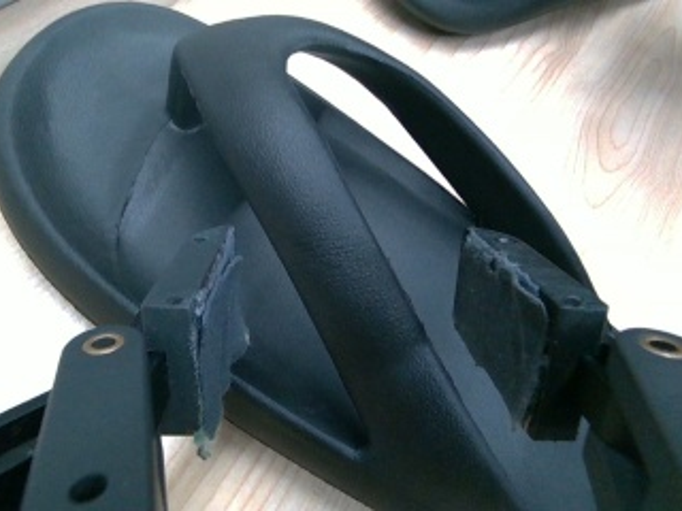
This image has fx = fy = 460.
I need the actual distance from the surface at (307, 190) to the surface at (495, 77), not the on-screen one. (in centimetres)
18.4
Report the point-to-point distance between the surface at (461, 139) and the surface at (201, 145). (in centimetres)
8.8
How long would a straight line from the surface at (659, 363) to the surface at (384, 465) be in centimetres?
7.4
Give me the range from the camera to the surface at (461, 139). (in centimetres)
15.7
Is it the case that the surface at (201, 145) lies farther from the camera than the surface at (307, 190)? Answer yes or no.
yes
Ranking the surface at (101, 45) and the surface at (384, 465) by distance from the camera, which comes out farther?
surface at (101, 45)
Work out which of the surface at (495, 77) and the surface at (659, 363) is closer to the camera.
surface at (659, 363)
